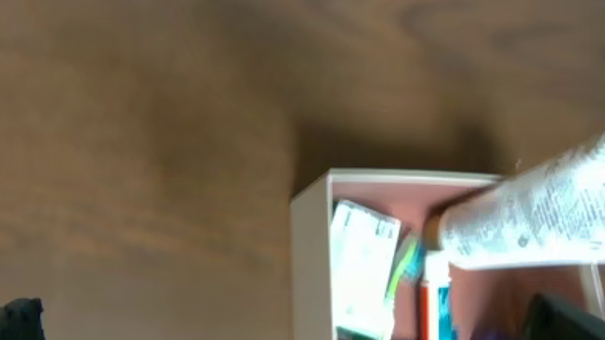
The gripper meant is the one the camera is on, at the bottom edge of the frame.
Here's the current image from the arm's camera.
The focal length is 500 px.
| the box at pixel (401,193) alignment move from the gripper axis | 9 cm to the right, 12 cm down |
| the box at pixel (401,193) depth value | 36 cm |
